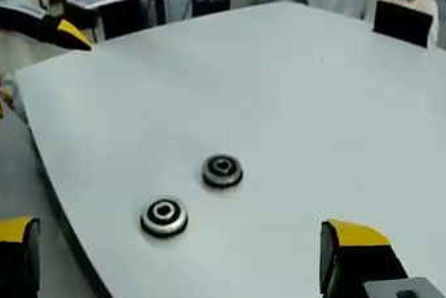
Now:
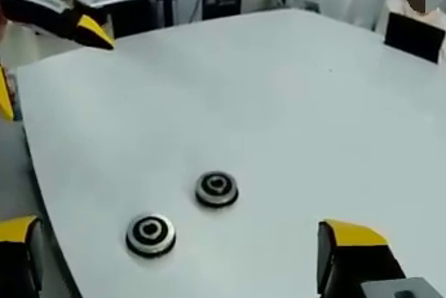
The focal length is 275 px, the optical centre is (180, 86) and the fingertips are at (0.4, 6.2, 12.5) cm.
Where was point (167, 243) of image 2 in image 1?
[180, 224]
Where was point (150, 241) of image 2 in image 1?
[164, 222]
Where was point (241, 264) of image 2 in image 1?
[250, 239]
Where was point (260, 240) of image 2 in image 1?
[266, 216]
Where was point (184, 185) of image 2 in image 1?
[191, 169]
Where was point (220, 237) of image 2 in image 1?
[228, 217]
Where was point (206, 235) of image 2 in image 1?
[215, 215]
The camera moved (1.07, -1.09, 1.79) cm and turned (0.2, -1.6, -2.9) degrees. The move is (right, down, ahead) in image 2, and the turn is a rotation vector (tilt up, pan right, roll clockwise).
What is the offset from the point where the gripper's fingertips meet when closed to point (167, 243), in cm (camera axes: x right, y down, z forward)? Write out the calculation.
In image 1: (180, 224)
Lens distortion: too large to triangulate
Estimated depth: about 20.5 cm
Right of the camera: about -1.1 cm
Down from the camera: about 13.3 cm
From the fingertips = (right, down, depth) - fingertips = (-1.1, 13.3, 20.5) - (0.4, 6.2, 12.5) = (-1.5, 7.1, 8.0) cm
Between the fingers? no
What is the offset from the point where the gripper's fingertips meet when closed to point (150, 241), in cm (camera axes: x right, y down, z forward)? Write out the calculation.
In image 1: (164, 222)
Lens distortion: too large to triangulate
Estimated depth: about 20.4 cm
Right of the camera: about -2.5 cm
Down from the camera: about 13.0 cm
From the fingertips = (right, down, depth) - fingertips = (-2.5, 13.0, 20.4) - (0.4, 6.2, 12.5) = (-2.9, 6.8, 7.9) cm
Between the fingers? no
